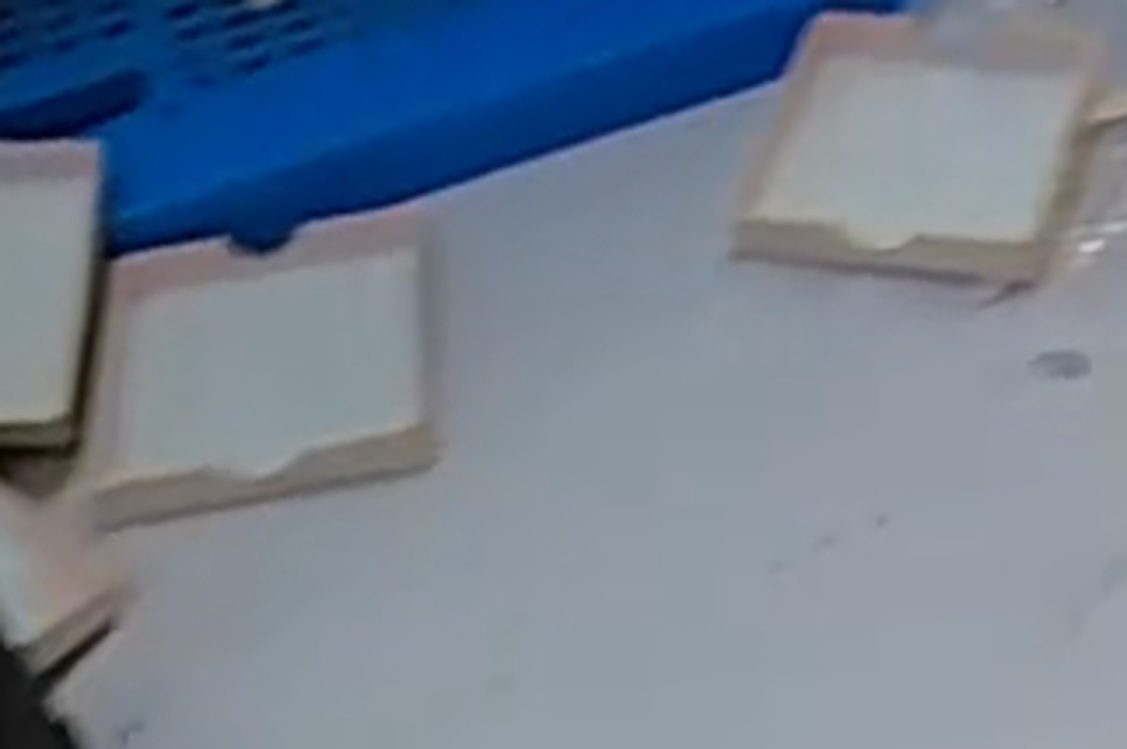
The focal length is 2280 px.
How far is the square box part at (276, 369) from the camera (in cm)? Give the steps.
Endpoints: (87, 405), (430, 344)
Physical size ~ 8.5 cm
Size in pixels = sqrt((430 - 87)**2 + (405 - 344)**2) = 348 px
Distance = focal length * physical size / size in pixels = 2280 * 8.5 / 348 = 55.7 cm
